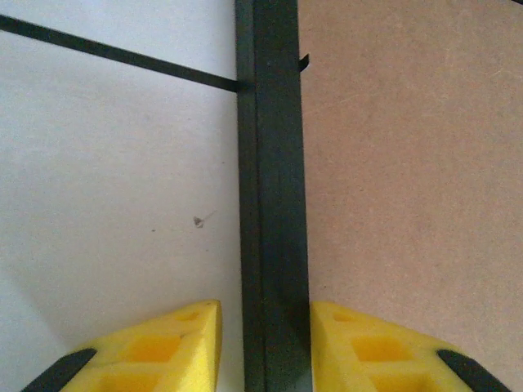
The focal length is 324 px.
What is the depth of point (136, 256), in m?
0.087
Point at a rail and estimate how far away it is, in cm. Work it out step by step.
Location: (274, 163)
Opposite edges: (240, 196), (305, 195)
Span in the image = sqrt((305 - 240)**2 + (196 - 195)**2) = 65 px
True span ~ 1.9 cm
Depth = focal length * true span / span in the image = 324 * 1.9 / 65 = 9.5 cm
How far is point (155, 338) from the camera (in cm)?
7.1
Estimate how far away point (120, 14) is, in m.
0.089
